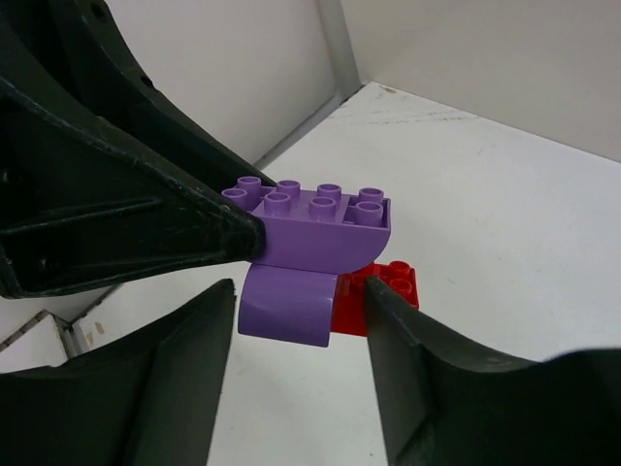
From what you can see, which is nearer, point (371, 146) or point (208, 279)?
point (208, 279)

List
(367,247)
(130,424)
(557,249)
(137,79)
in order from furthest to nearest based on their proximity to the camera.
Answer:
(557,249) → (137,79) → (367,247) → (130,424)

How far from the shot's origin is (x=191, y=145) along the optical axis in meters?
0.158

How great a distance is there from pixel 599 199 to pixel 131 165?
1.769 feet

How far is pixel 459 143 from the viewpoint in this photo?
0.591 metres

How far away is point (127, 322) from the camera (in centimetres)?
58.6

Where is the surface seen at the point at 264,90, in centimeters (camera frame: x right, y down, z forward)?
(-9.2, -27.9, 73.5)

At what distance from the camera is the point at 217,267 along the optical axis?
594 millimetres

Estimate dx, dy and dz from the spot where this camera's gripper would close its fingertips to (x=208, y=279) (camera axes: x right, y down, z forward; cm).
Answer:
(-15.4, 4.7, 43.8)

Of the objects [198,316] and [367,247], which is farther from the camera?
[367,247]

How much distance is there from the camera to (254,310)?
5.12 inches

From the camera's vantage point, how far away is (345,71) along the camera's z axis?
2.651 ft

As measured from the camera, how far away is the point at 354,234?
12.6 cm

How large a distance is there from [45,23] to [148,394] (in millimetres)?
149

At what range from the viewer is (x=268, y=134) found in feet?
2.600

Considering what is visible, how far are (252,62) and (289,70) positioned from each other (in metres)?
0.089

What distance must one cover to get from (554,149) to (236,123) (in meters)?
0.530

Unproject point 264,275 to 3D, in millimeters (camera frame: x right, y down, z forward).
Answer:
(-17, 14, 134)

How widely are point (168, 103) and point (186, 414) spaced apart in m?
0.126

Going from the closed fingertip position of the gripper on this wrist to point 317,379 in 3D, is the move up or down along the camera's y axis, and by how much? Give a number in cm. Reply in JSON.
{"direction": "down", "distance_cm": 14.8}

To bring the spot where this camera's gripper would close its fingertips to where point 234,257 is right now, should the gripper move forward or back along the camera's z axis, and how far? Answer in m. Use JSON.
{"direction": "back", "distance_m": 0.019}

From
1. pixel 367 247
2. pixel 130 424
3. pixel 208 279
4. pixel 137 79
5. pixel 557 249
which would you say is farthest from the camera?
pixel 208 279

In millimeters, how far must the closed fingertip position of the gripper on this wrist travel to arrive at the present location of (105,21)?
135

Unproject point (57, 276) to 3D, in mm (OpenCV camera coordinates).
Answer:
(-90, 14, 134)

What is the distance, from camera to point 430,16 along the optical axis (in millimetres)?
548

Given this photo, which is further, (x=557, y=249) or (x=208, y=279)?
(x=208, y=279)

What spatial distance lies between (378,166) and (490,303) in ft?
0.911
